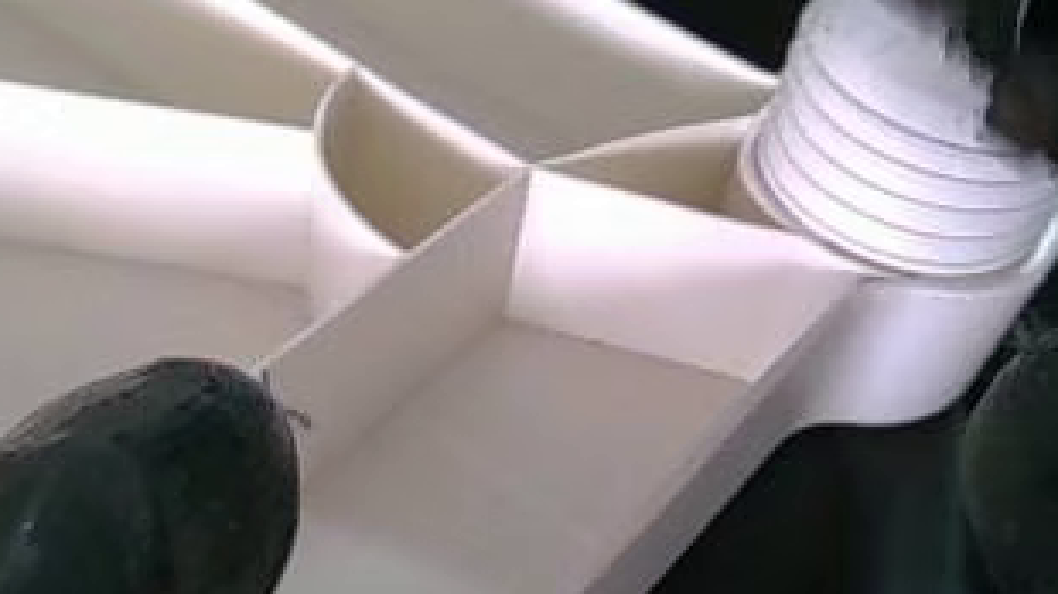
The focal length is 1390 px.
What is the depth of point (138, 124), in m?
0.23
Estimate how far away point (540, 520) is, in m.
0.22
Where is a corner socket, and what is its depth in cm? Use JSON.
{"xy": [899, 165], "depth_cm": 22.9}
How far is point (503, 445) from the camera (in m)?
0.23
